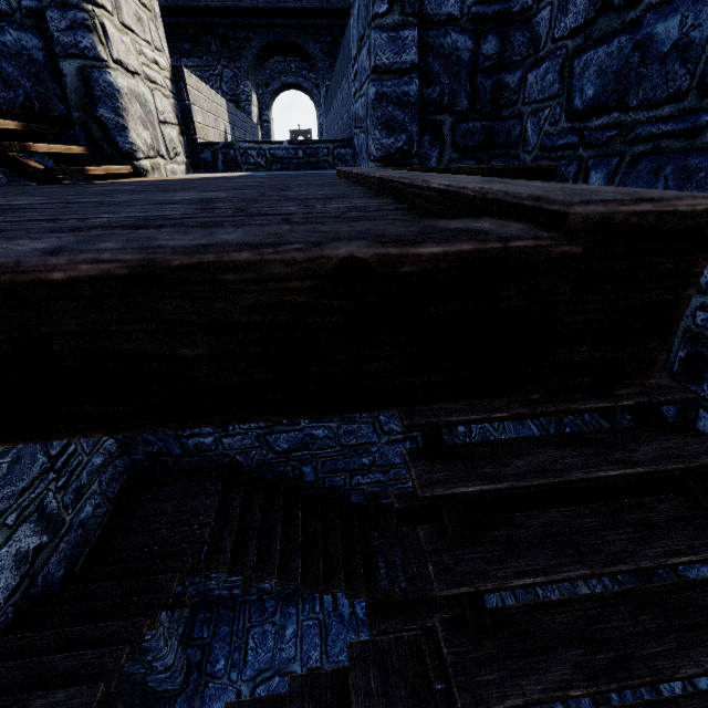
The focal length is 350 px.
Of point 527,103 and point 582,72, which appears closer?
point 582,72

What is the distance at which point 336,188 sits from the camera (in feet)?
5.43

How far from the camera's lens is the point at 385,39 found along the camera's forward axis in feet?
12.5

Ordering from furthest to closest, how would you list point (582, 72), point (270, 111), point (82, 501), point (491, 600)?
point (270, 111), point (491, 600), point (82, 501), point (582, 72)

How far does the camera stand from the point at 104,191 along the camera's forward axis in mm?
1883

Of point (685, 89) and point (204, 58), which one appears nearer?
point (685, 89)

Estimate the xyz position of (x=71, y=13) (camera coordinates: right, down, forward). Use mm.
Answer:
(-2742, -3299, 3434)

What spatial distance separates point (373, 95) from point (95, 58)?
2910 millimetres

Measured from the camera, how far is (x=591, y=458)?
1.95m

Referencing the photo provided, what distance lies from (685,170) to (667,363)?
128 cm

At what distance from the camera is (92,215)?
0.94 metres

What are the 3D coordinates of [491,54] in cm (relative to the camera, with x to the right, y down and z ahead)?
(160, -348, 412)

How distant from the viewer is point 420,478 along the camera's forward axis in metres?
1.86

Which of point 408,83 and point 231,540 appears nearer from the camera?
point 408,83

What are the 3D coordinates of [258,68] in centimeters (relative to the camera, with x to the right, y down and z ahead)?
(-391, -1168, 1446)

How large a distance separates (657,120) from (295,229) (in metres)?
3.33

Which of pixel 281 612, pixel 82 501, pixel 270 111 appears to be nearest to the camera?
pixel 82 501

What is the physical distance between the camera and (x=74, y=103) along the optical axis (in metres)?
3.75

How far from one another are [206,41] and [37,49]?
1225 centimetres

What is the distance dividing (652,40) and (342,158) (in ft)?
15.2

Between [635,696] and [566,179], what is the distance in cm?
461

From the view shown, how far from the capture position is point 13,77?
12.4ft

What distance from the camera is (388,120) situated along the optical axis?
4.15 m
